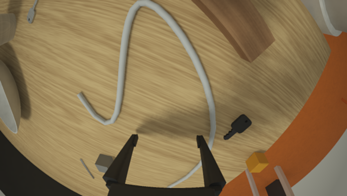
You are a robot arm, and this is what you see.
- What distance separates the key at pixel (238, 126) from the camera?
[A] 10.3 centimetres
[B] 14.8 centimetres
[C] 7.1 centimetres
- B
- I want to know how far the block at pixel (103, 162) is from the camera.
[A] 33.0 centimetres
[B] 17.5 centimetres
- B
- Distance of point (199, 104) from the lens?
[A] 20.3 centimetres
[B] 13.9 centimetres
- B
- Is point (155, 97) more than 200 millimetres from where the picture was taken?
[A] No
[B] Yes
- A
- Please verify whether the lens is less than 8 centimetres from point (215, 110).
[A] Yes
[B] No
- B
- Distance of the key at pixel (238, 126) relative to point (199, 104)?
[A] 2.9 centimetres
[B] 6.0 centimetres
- B
